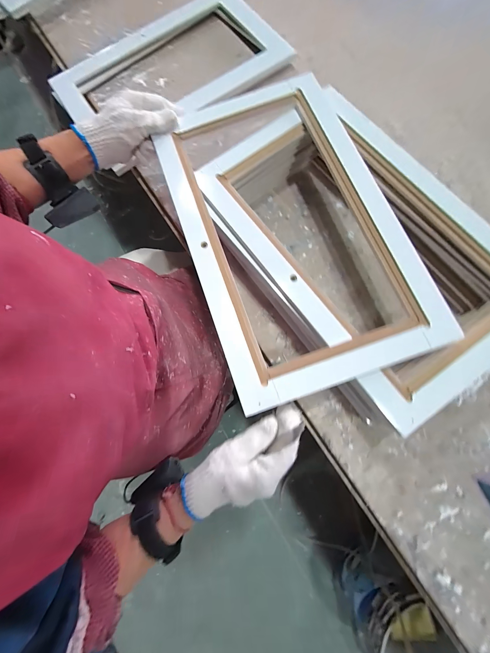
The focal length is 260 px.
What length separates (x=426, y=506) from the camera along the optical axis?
0.346m

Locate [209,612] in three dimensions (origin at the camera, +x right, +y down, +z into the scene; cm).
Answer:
(-14.2, 112.0, 103.4)

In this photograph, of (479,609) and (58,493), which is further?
(479,609)

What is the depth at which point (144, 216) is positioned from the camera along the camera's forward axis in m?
1.320

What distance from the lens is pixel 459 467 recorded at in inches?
13.97

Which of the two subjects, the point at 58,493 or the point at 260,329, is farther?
the point at 260,329

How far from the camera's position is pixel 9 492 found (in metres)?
0.120

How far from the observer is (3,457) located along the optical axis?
0.398 ft

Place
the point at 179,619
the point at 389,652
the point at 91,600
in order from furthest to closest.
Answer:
the point at 179,619 → the point at 389,652 → the point at 91,600

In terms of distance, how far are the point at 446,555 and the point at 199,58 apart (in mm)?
955

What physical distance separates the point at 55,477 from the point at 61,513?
0.85 inches

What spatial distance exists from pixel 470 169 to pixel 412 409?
44.8 centimetres

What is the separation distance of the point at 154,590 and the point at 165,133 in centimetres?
157.3

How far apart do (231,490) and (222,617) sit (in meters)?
1.228

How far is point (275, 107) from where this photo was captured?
380mm

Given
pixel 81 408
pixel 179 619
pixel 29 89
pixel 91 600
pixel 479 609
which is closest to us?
pixel 81 408

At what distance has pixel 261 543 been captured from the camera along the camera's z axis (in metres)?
1.092

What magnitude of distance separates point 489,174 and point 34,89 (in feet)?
8.486

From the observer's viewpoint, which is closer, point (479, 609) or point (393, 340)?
point (393, 340)

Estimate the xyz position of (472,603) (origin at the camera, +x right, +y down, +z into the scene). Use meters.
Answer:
(0.271, 0.330, 0.325)

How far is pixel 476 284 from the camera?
0.358m

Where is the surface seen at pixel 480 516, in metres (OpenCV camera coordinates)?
(0.296, 0.239, 0.341)

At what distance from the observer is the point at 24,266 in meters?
0.157
